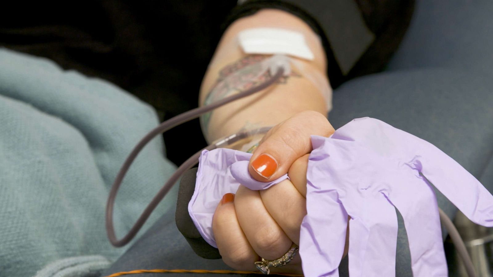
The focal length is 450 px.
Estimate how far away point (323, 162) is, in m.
0.203
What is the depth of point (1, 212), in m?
0.301
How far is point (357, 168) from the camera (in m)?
0.203
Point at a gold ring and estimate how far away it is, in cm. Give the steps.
Pixel: (277, 262)
Endpoints: (258, 269), (297, 250)
Span in the image = √((297 - 258)² + (269 - 250)²) = 43 px
Actual span ≈ 2.2 cm
Depth = focal length · actual span / span in the image = 450 · 2.2 / 43 = 23.0 cm
